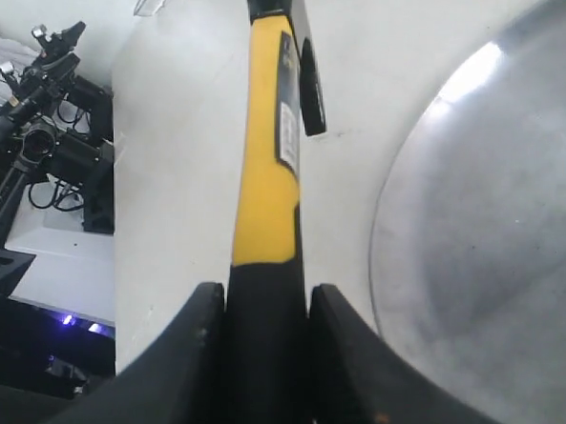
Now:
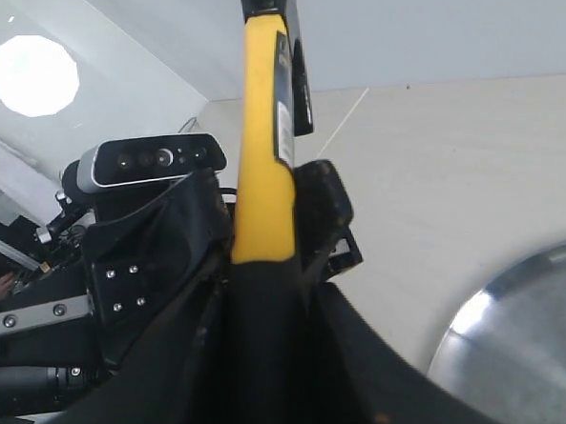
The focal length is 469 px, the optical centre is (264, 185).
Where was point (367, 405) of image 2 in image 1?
on the gripper
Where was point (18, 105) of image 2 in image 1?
out of view
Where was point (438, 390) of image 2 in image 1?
on the gripper
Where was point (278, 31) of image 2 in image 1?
moved
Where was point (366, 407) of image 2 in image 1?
on the gripper
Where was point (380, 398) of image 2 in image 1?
on the gripper
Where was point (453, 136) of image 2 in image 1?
out of view
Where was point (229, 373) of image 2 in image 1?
on the gripper
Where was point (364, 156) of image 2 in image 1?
out of view
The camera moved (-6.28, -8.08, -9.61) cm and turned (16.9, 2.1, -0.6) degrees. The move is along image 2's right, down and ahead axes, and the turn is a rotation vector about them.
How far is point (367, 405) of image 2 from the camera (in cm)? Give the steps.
In image 1: it moves with the camera, so can't triangulate
Depth ~ 6.7 cm
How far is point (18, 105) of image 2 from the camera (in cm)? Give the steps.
In image 1: out of view, so can't triangulate
Depth ~ 161.2 cm
